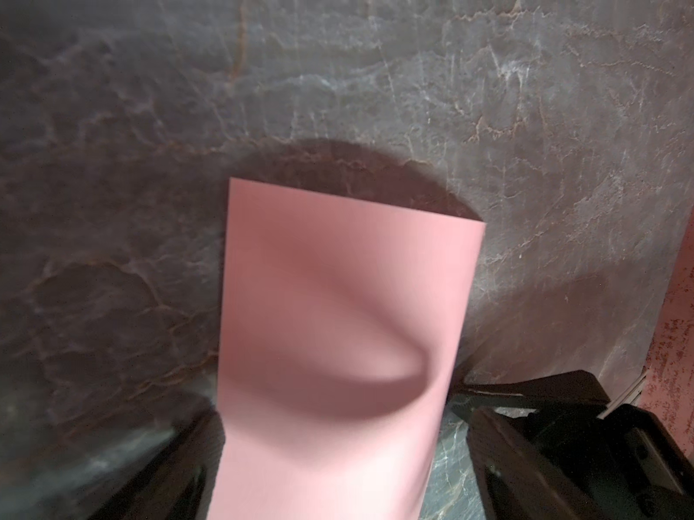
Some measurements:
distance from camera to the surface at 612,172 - 0.240 m
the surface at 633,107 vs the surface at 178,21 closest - the surface at 178,21
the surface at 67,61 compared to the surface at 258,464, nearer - the surface at 67,61
